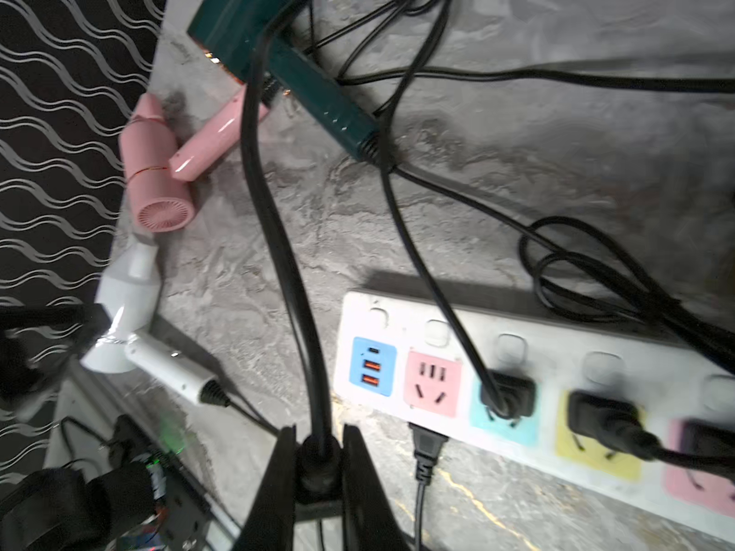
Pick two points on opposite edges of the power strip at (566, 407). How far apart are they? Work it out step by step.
True size ≈ 7.8 cm
Edge pixels: (543, 471), (595, 330)
Size in pixels = √((595 − 543)² + (471 − 330)²) = 150 px
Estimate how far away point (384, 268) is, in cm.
25.6
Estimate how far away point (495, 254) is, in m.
0.216
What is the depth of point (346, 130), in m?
0.251
